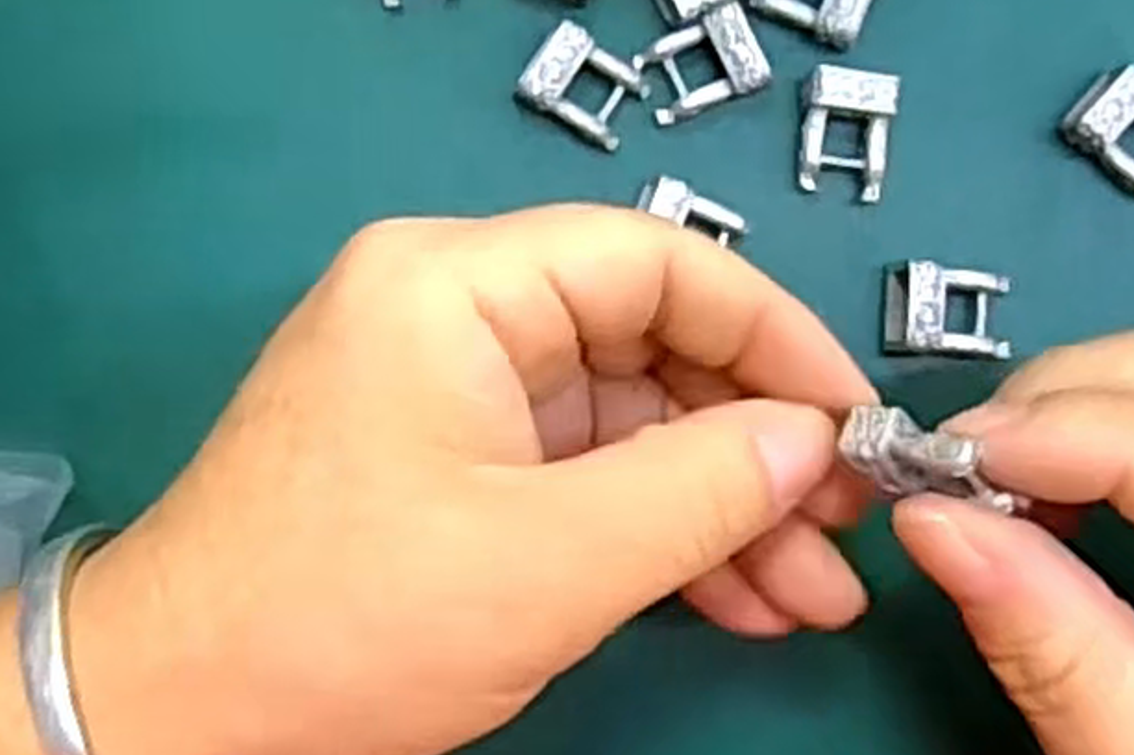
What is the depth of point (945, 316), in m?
0.245
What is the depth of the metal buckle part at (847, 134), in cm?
25.4
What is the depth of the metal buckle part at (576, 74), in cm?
25.6
